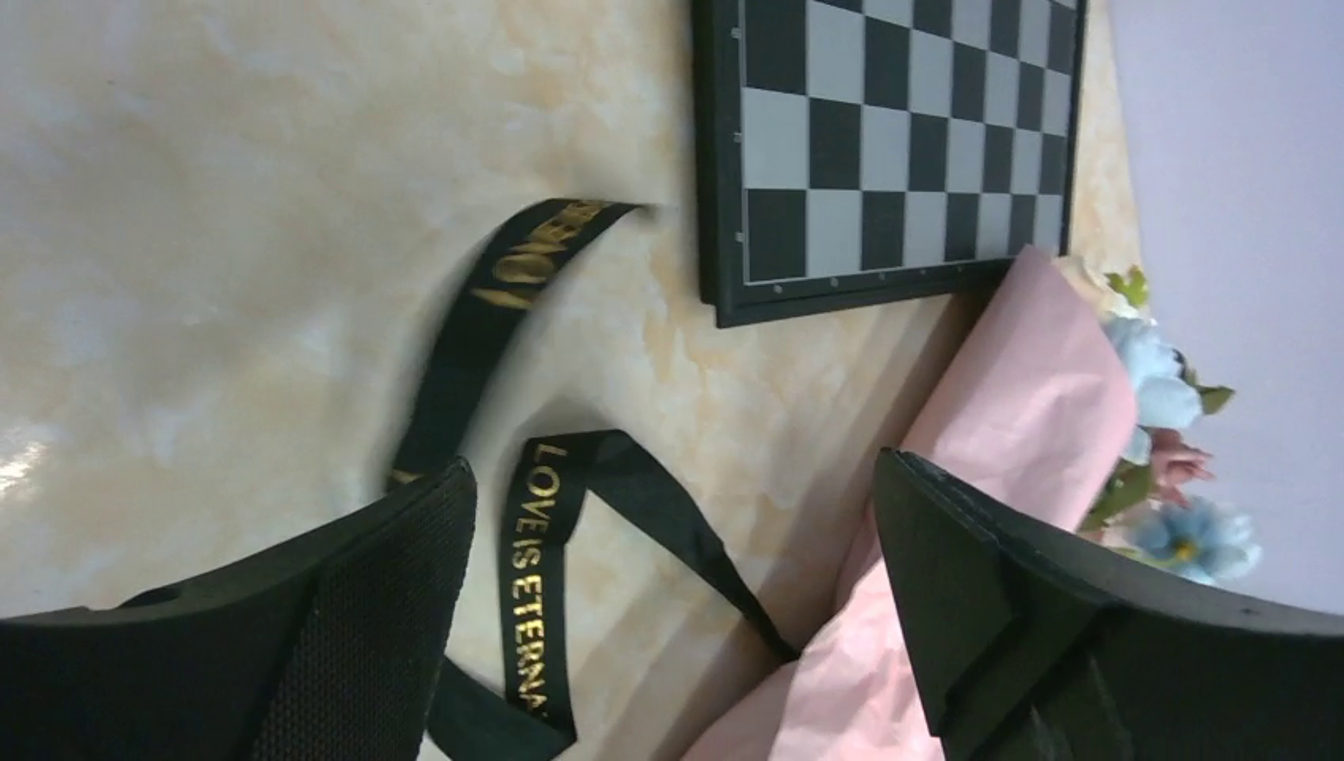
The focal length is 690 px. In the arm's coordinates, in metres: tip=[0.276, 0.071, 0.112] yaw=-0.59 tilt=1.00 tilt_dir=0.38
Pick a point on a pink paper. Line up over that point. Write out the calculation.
Pink paper: at (1029, 416)
Spot straight below the gripper: (486, 415)
Gap right in the picture: about 0.225 m
Gap up in the picture: about -0.013 m
Picture right, in the arm's axes = (cos(yaw), sin(yaw)) = (cos(-0.59), sin(-0.59)) = (0.831, -0.556)
Picture up, in the arm's axes = (-sin(yaw), cos(yaw)) = (0.556, 0.831)
Move = gap right * picture right + gap up * picture up = 0.225 * (0.831, -0.556) + (-0.013) * (0.556, 0.831) = (0.180, -0.136) m
Target = tip + move = (0.276, 0.071) + (0.180, -0.136) = (0.456, -0.065) m
Distance to move = sqrt(0.180^2 + (-0.136)^2) = 0.226 m
Lined up before the move (within 0.02 m)? 0.226 >= 0.02, so no
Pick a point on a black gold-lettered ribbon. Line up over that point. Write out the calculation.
Black gold-lettered ribbon: at (487, 728)
Spot straight below the gripper: (486, 415)
Gap right in the picture: about -0.002 m
Gap up in the picture: about -0.108 m
Picture right, in the arm's axes = (cos(yaw), sin(yaw)) = (cos(-0.59), sin(-0.59)) = (0.831, -0.556)
Picture up, in the arm's axes = (-sin(yaw), cos(yaw)) = (0.556, 0.831)
Move = gap right * picture right + gap up * picture up = -0.002 * (0.831, -0.556) + (-0.108) * (0.556, 0.831) = (-0.062, -0.089) m
Target = tip + move = (0.276, 0.071) + (-0.062, -0.089) = (0.214, -0.018) m
Distance to move = sqrt((-0.062)^2 + (-0.089)^2) = 0.108 m
Lined up before the move (within 0.02 m)? 0.108 >= 0.02, so no
